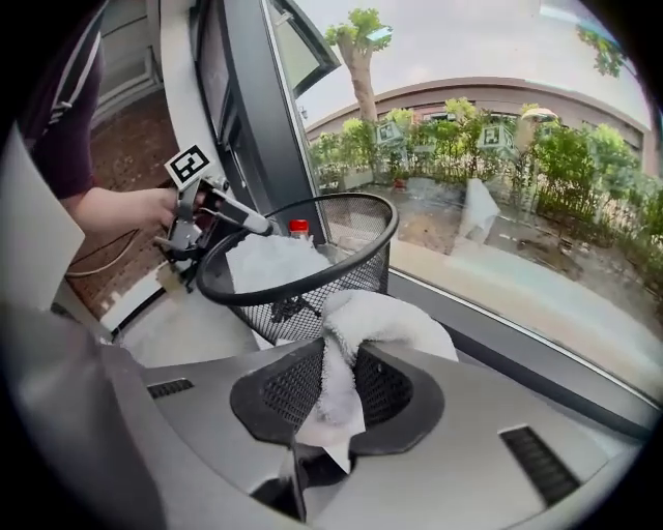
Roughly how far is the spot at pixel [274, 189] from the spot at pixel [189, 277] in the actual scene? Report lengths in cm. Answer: around 185cm
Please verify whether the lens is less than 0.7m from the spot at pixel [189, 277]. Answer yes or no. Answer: no
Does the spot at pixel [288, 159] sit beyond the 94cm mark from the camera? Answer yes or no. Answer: no
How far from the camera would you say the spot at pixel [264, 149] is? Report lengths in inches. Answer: around 13in
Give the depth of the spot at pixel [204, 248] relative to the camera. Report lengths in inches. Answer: around 9in
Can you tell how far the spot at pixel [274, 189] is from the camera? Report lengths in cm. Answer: around 39cm
